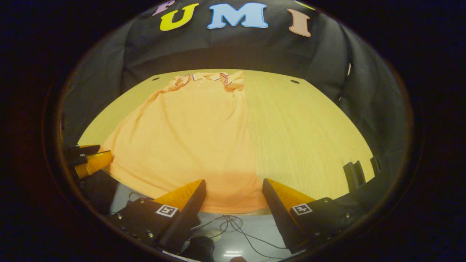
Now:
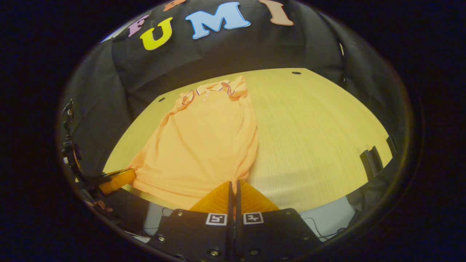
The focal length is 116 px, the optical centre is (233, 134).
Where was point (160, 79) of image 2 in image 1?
[161, 60]
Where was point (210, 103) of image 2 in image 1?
[203, 90]
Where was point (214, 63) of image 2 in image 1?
[218, 55]
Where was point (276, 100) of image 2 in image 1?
[271, 100]
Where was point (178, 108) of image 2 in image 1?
[170, 88]
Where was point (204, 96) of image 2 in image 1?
[199, 82]
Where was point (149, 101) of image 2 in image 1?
[143, 79]
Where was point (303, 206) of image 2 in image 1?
hidden
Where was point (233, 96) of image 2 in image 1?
[228, 87]
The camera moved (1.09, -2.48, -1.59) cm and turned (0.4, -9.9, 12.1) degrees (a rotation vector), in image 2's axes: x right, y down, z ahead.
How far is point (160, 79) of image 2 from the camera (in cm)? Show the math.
Same point in image 1: (161, 60)
Lens distortion: too large to triangulate
Depth by eye: about 62.9 cm
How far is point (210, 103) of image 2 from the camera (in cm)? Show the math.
Same point in image 1: (203, 90)
Lens distortion: too large to triangulate
Depth by eye: about 38.8 cm
